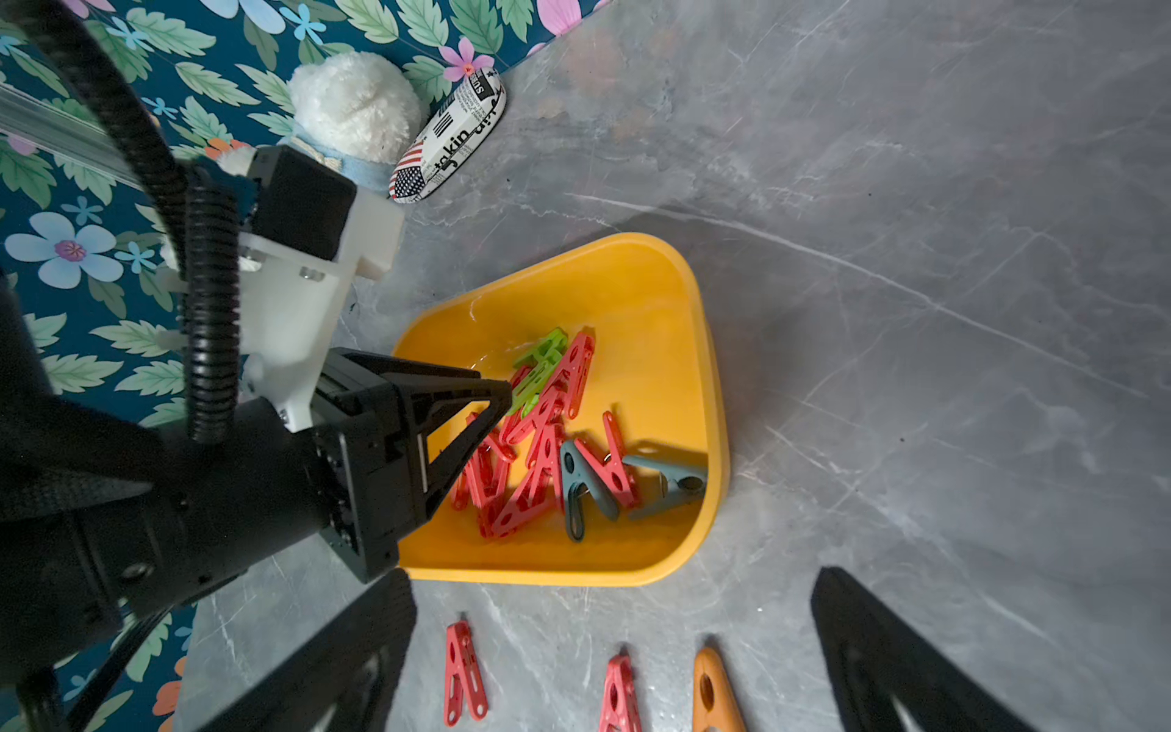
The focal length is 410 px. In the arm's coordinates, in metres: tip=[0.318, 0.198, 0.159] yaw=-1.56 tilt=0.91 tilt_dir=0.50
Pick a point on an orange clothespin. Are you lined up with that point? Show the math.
Orange clothespin: pixel (713, 707)
Going straight down, the gripper lands at: (750, 540)
Gap right in the image ≈ -0.022 m
Gap up in the image ≈ -0.070 m
Image right, in the arm's axes = (cos(yaw), sin(yaw)) = (cos(-1.56), sin(-1.56)) = (0.011, -1.000)
Image up, in the arm's axes = (-sin(yaw), cos(yaw)) = (1.000, 0.011)
Move = gap right × image right + gap up × image up = -0.022 × (0.011, -1.000) + (-0.070) × (1.000, 0.011) = (-0.070, 0.021) m
New position = tip + move = (0.318, 0.198) + (-0.070, 0.021) = (0.248, 0.219) m
Length of the move = √((-0.070)² + 0.021²) = 0.073 m
Lined up (within 0.02 m)? 0.073 ≥ 0.02, so no
